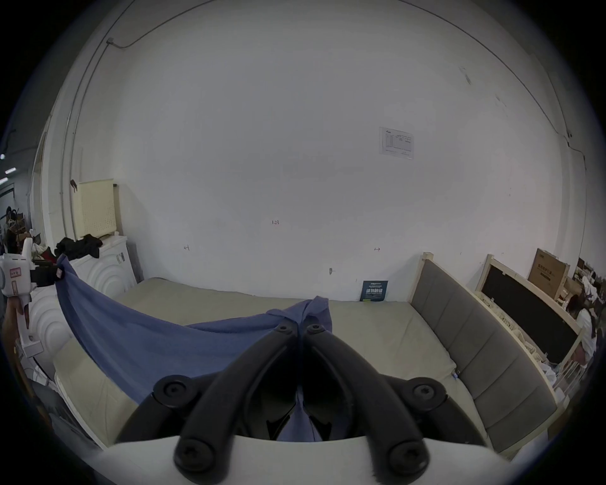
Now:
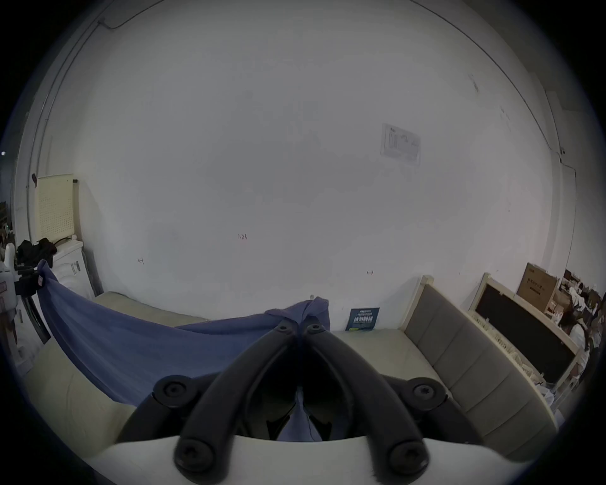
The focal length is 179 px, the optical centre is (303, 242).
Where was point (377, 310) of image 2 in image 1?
[386, 283]
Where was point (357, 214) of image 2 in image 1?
[363, 201]
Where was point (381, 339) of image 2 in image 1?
[390, 311]
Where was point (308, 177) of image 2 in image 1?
[323, 175]
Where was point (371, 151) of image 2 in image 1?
[371, 151]
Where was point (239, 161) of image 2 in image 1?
[270, 165]
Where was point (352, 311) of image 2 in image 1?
[364, 283]
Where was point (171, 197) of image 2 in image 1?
[215, 194]
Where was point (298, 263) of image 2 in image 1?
[319, 241]
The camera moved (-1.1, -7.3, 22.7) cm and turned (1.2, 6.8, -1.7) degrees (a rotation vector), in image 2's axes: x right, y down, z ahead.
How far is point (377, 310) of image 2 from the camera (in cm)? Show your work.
In image 1: (386, 283)
Lens distortion: too large to triangulate
Depth by eye: about 90.2 cm
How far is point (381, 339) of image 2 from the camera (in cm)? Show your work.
In image 1: (390, 311)
Lens distortion: too large to triangulate
Depth by eye: about 80.6 cm
